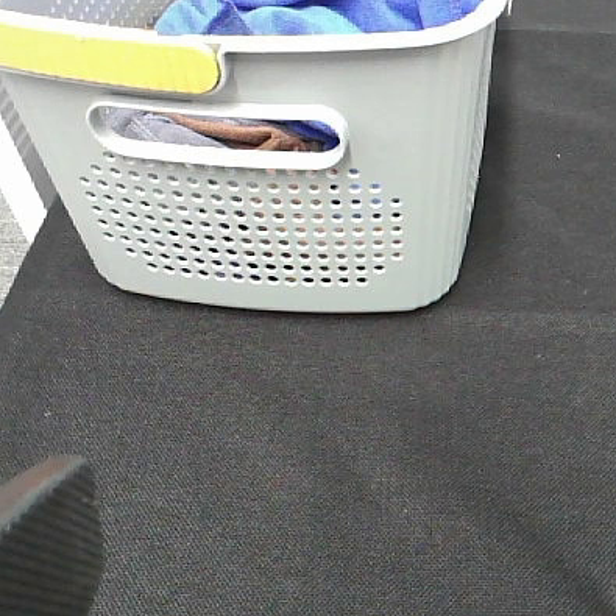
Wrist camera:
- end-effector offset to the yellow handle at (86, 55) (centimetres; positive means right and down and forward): -13.3, -5.6, +24.7
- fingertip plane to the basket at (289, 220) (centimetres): 29.3
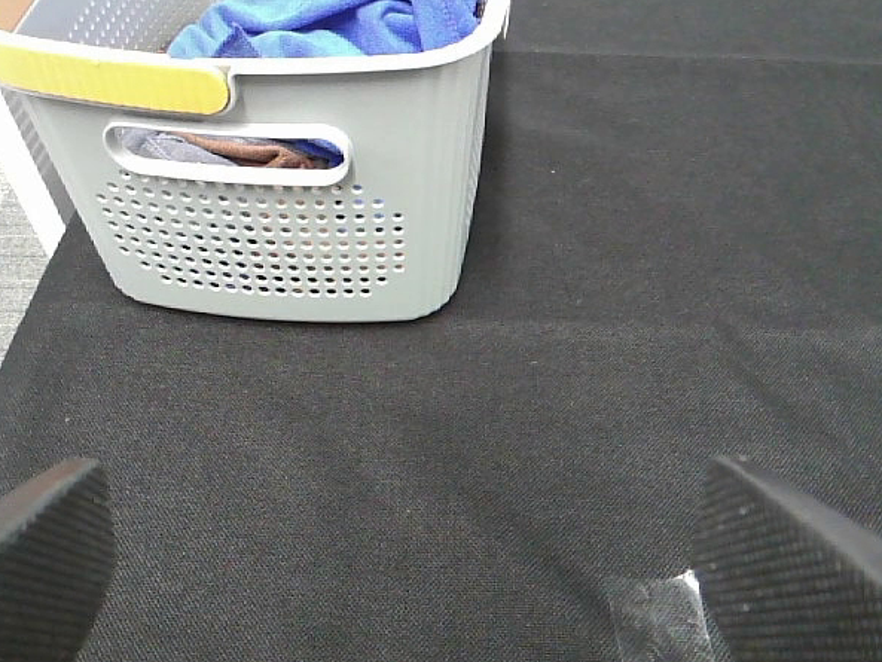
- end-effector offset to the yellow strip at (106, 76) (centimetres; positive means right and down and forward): -13.0, -5.6, +24.6
